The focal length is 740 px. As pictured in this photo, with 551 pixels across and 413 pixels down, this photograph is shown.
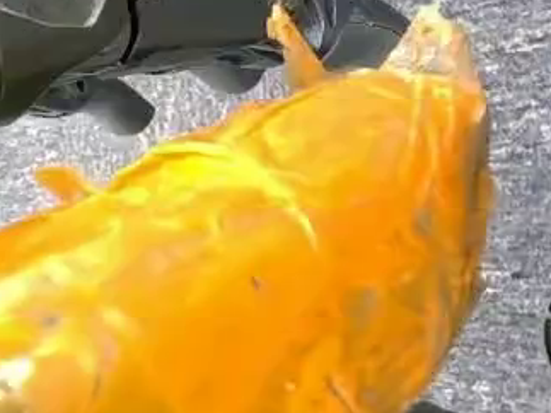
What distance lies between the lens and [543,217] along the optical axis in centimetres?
55.3

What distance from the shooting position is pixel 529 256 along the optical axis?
22.06 inches

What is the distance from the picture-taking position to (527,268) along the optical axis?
0.56 metres

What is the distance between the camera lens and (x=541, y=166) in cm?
55.3
